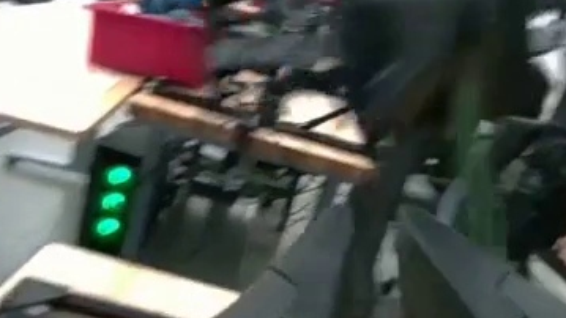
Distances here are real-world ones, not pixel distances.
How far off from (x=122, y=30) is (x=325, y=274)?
1861 millimetres

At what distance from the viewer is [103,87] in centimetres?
163.0

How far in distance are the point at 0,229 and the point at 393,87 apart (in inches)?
98.61

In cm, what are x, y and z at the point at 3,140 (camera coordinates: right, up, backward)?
(-157.9, 10.7, -306.0)

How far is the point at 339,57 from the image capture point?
17.6 cm

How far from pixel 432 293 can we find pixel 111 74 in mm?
1838

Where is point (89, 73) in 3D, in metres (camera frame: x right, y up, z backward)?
(-0.632, 0.285, -1.738)

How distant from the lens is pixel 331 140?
5.617 ft

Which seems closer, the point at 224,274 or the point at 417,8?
the point at 417,8

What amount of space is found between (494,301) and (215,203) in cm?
278.4

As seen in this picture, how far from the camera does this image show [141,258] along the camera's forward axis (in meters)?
2.304

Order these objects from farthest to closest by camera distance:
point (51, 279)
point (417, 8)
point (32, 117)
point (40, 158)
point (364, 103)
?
point (40, 158) → point (32, 117) → point (51, 279) → point (364, 103) → point (417, 8)

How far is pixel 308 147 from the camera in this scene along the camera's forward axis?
160.3 cm

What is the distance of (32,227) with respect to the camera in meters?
2.385

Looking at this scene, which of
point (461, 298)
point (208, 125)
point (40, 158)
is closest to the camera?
point (461, 298)

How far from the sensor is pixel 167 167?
2.291 metres

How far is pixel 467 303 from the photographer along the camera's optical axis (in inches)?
2.61

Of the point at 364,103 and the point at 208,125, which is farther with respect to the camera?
the point at 208,125

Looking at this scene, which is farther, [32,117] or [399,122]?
[32,117]

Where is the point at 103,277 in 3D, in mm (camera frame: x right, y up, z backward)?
(-238, -159, -715)

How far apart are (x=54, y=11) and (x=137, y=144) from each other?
2.891 feet

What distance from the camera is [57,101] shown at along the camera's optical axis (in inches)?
54.76

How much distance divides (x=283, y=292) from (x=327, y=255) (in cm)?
1.3
